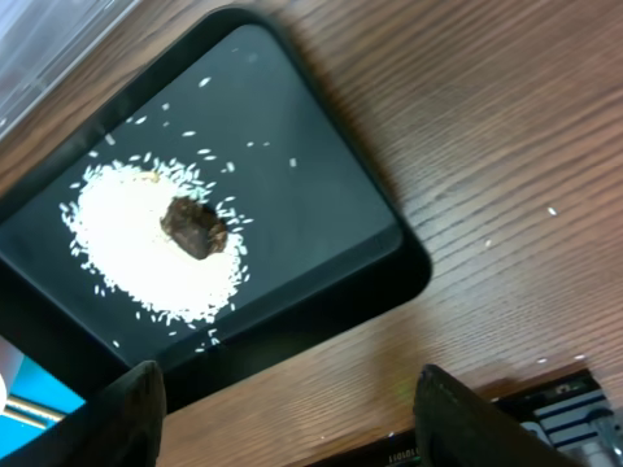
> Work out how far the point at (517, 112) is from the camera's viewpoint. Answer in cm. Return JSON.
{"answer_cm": 23.9}
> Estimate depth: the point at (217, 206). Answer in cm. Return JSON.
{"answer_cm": 26.7}
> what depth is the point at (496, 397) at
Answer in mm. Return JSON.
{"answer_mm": 352}
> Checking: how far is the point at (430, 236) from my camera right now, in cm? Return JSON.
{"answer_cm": 27.9}
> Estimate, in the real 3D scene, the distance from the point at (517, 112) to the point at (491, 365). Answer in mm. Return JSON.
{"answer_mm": 197}
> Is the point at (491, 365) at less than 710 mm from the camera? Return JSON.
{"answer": true}
